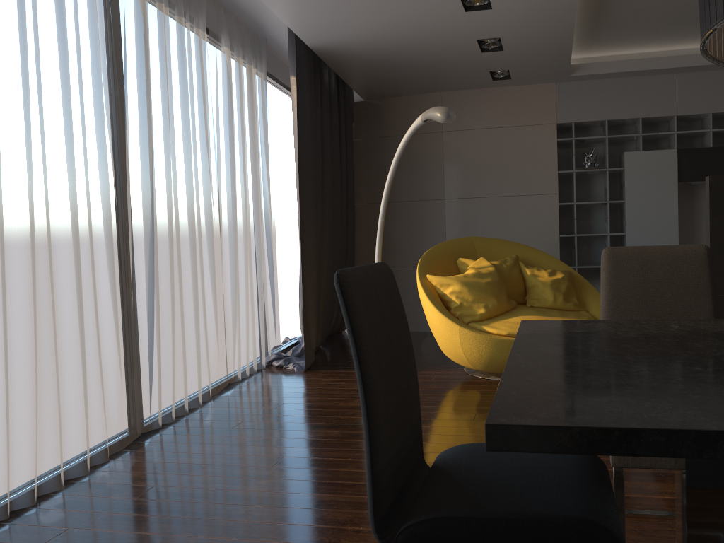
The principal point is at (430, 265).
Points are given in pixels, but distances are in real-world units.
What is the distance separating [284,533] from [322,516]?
166mm

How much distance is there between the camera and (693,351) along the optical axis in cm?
134

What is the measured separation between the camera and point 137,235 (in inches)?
130

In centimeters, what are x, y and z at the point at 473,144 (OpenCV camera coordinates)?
(44, -124, 637)

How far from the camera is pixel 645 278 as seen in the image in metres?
2.17

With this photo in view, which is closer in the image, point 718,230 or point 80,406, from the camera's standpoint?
point 80,406

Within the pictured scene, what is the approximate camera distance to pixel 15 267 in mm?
2443

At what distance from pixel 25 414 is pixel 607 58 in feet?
18.0

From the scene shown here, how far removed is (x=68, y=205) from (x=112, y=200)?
13.8 inches

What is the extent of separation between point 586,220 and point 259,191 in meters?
3.42

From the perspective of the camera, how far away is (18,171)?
2447 mm

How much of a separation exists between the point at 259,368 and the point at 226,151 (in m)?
1.70

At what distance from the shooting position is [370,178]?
674 cm

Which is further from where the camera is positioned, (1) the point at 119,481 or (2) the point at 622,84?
(2) the point at 622,84

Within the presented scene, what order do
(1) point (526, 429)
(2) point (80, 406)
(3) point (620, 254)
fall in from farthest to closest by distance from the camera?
(2) point (80, 406)
(3) point (620, 254)
(1) point (526, 429)

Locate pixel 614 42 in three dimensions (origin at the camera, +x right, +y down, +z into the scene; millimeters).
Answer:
(1643, -1988, 5556)

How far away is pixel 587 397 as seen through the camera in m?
1.00

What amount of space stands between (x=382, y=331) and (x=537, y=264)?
394 centimetres

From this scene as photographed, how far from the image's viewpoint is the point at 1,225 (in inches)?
92.4

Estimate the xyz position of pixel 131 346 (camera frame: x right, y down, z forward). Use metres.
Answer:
(-1.53, 0.41, 3.19)

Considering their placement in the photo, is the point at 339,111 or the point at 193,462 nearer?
the point at 193,462

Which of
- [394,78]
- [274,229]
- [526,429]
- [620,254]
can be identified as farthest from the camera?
[394,78]

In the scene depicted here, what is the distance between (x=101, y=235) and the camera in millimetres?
2959
